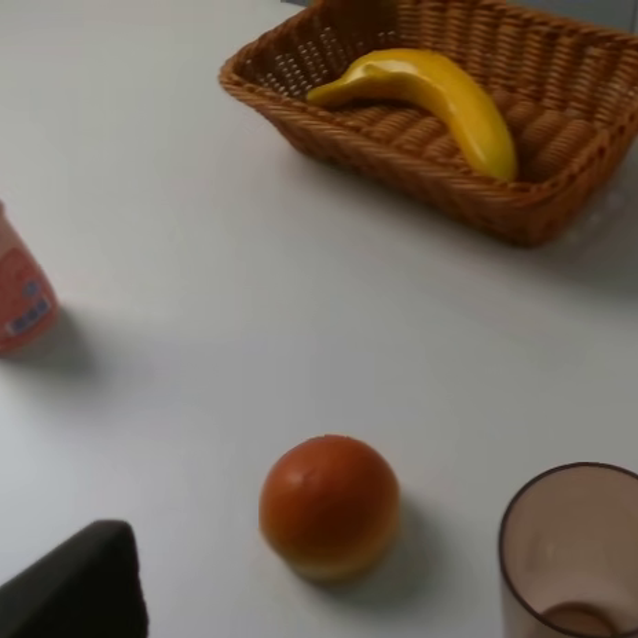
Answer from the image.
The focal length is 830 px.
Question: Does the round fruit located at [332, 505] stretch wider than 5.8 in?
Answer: nope

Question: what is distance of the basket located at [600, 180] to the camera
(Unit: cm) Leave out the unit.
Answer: 55.2

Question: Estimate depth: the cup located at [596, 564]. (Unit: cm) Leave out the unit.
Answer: 35.7

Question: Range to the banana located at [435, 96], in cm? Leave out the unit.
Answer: 60.1

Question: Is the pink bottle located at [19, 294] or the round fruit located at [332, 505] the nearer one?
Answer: round fruit

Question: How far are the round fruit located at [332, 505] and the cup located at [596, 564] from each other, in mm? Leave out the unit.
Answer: 117

